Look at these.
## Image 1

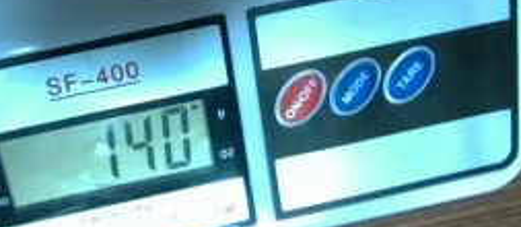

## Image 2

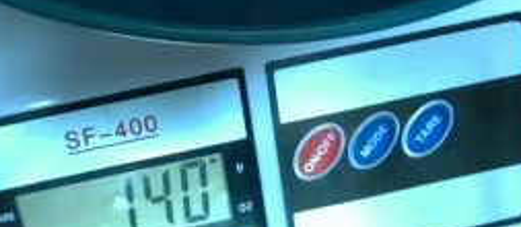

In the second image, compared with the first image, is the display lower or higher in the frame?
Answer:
lower
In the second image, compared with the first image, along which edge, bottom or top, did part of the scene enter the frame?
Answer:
top
